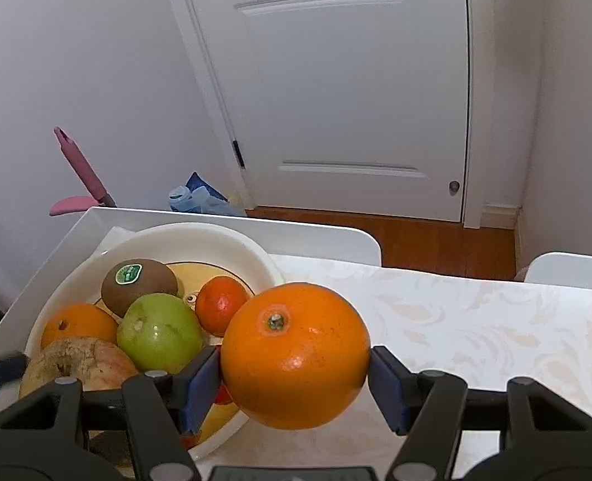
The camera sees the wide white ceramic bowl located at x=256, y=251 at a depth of 0.280 meters.
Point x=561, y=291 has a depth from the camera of 0.237 meters.
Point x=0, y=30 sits 0.575 meters from the camera.
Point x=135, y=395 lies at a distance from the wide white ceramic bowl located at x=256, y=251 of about 0.200 meters.
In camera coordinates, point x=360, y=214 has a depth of 1.438 meters.
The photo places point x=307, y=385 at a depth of 0.114 meters.
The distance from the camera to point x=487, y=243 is 1.239 meters.
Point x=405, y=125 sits 1.127 meters from the camera.
